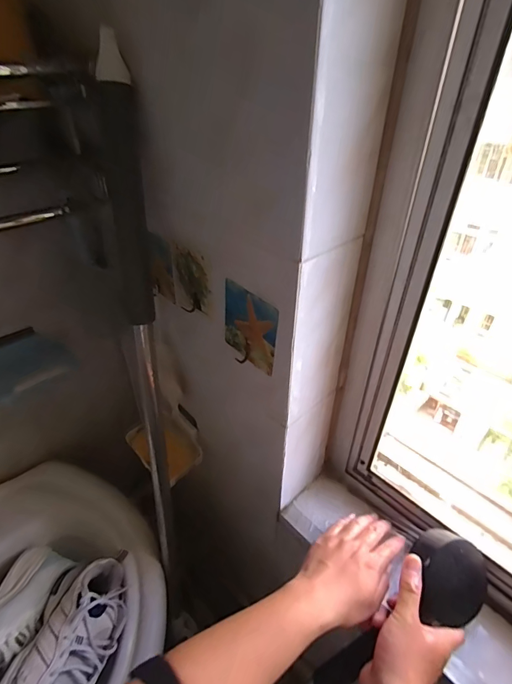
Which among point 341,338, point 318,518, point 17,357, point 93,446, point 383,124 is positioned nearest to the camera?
point 383,124

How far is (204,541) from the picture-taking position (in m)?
0.63

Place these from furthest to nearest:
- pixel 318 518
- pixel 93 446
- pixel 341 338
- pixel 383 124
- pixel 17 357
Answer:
pixel 93 446 → pixel 17 357 → pixel 318 518 → pixel 341 338 → pixel 383 124

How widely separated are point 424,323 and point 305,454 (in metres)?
0.56

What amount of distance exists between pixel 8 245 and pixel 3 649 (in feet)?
1.84

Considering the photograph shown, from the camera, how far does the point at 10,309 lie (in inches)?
22.95

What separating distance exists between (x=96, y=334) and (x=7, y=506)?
1.131 ft

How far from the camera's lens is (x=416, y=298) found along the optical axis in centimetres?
35.6

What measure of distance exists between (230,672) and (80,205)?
57.2cm

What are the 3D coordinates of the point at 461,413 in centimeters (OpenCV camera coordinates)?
(41.1, 14.1, 74.0)

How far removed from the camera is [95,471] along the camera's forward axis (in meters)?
0.78

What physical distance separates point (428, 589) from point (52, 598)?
55.9 cm

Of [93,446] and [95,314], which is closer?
[95,314]

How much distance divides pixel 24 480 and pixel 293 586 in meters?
0.57

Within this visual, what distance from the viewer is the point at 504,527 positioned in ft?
1.89

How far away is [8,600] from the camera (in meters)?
0.57

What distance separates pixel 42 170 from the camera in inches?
20.39

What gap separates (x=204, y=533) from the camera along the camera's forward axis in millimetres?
633

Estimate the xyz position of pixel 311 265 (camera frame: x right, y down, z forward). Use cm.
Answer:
(4.7, -6.4, 31.6)

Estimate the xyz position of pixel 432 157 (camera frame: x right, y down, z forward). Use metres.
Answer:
(0.140, -0.147, 0.296)

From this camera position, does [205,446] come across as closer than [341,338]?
No

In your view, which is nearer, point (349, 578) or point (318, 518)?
point (349, 578)

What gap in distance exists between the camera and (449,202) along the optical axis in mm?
300
